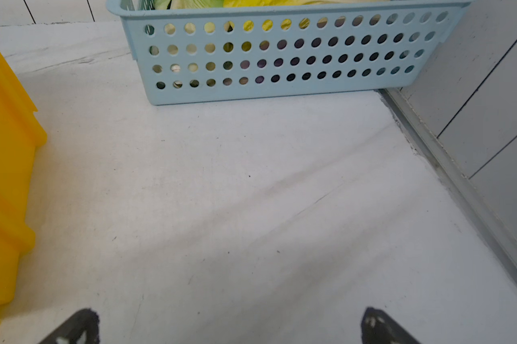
Tool tip moves 9 centimeters along its heading. Still short of the vegetable basket located at [226, 53] afterwards? Write 1 for yes and 0 for no.
Answer:
1
Sideways move to line up with the vegetable basket located at [226, 53], please.
Answer:
The horizontal offset in the image from the tool tip to the vegetable basket located at [226, 53] is 0.5 centimeters left.
